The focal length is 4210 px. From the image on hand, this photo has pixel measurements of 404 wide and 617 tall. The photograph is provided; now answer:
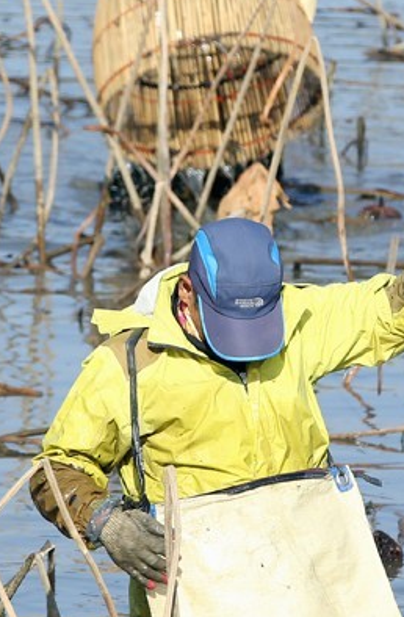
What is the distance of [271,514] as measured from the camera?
371 inches

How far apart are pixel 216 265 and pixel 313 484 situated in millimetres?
575

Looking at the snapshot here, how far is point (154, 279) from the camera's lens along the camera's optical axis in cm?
979

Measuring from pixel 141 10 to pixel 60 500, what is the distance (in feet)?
38.1

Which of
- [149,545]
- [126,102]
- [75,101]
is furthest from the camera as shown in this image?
[75,101]

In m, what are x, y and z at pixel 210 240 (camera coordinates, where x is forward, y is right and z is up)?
(9.46, 0.02, 0.15)

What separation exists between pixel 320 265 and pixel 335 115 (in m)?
5.73

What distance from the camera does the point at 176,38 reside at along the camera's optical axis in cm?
2004

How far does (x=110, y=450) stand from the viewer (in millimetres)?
9703

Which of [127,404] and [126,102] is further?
[126,102]

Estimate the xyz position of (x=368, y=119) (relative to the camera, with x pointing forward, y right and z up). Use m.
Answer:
(24.52, 0.97, 1.10)

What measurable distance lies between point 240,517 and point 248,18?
35.4ft

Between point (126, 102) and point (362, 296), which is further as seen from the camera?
point (126, 102)

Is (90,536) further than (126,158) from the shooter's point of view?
No

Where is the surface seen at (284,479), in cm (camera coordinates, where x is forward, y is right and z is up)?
(947, 18, -39)

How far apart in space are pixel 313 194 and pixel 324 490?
39.9 feet

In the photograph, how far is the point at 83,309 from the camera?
17.5m

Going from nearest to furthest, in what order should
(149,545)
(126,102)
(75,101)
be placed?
(149,545) < (126,102) < (75,101)

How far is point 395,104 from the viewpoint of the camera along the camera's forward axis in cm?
2521

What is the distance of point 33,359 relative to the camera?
53.6ft

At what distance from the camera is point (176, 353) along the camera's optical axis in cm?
963

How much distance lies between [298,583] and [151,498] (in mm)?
506

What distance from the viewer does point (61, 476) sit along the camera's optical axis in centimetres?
948
